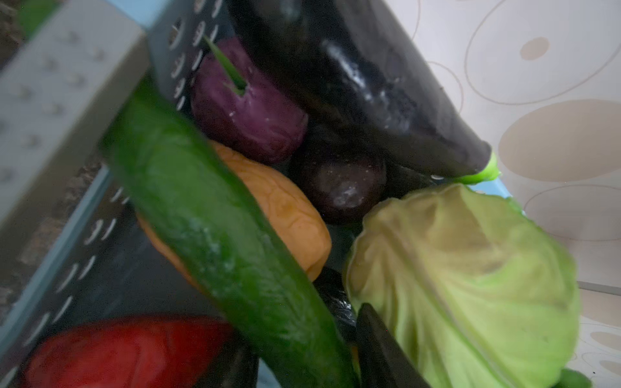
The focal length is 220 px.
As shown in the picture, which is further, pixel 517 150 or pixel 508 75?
pixel 517 150

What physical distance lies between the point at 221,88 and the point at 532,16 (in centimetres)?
27.0

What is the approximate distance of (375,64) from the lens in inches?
2.57

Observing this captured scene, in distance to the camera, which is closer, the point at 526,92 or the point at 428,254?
the point at 428,254

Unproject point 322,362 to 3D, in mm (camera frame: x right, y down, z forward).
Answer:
(5, 48, 67)

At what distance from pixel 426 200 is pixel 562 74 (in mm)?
232

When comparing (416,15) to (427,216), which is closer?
(427,216)

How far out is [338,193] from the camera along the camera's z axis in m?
0.112

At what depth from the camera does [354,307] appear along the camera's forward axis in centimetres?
10.2

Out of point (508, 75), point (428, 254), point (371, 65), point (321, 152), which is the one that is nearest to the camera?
point (371, 65)

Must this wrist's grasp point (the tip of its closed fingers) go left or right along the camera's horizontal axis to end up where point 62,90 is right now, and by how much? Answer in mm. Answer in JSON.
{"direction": "left", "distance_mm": 45}

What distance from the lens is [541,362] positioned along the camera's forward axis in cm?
7.7

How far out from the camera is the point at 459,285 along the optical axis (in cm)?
8.0

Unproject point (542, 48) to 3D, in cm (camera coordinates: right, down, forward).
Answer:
(21.3, -12.4, 19.6)

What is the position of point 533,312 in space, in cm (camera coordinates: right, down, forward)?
(8.2, 4.0, 7.8)

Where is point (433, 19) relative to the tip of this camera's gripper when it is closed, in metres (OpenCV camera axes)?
(0.130, -0.218, 0.128)

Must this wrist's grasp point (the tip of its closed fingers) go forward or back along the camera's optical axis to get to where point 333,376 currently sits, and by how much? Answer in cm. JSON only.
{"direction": "back", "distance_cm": 2.5}

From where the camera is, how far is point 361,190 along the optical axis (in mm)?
113

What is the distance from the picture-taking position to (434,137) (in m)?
0.082

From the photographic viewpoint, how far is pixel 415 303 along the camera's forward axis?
0.280 feet

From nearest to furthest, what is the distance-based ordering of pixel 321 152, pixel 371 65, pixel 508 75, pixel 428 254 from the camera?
1. pixel 371 65
2. pixel 428 254
3. pixel 321 152
4. pixel 508 75

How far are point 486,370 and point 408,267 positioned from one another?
3.8 cm

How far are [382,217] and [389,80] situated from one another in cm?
5.8

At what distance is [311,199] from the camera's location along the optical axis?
0.378 ft

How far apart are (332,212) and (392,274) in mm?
40

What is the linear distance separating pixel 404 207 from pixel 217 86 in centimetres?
9.7

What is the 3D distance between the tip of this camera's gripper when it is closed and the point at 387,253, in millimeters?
45
